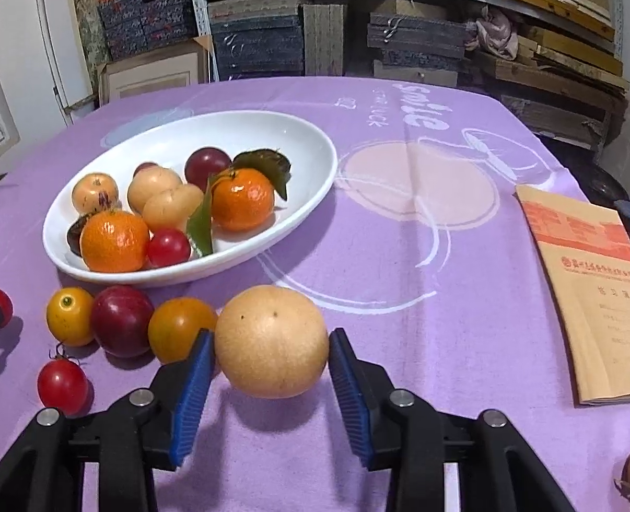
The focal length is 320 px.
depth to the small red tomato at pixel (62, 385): 4.5 inches.
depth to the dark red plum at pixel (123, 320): 5.4 inches.
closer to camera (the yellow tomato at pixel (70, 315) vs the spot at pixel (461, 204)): The yellow tomato at pixel (70, 315).
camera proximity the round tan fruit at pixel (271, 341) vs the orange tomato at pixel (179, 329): The round tan fruit.
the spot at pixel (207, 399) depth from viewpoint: 5.6 inches.
